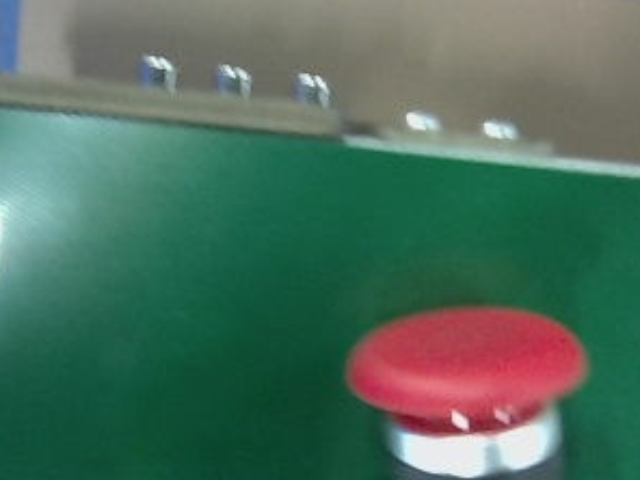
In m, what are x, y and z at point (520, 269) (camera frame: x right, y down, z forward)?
(0.037, 0.005, 0.187)

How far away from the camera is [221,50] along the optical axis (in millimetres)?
246

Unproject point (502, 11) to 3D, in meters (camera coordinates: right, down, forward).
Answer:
(0.044, -0.056, 0.248)

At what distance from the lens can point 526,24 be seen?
0.249 metres

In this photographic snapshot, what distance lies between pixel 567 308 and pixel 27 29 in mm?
144

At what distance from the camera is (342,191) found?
183 millimetres

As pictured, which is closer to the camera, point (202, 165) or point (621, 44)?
point (202, 165)

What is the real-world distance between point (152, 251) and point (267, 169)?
0.085ft

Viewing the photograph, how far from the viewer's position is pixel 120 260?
7.20 inches

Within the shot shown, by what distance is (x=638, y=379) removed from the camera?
0.191 m

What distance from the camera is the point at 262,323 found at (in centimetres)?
18.6

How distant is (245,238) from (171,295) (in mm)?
17

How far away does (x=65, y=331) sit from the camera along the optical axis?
0.603ft

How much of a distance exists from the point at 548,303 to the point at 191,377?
0.223ft

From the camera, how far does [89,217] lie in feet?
0.595

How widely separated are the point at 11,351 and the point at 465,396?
0.084m

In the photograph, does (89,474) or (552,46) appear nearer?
(89,474)

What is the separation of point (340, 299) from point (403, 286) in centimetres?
1.2

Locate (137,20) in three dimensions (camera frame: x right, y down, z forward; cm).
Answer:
(-4.4, -5.3, 24.4)

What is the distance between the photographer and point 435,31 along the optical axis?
24.8cm

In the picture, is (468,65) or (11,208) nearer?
(11,208)
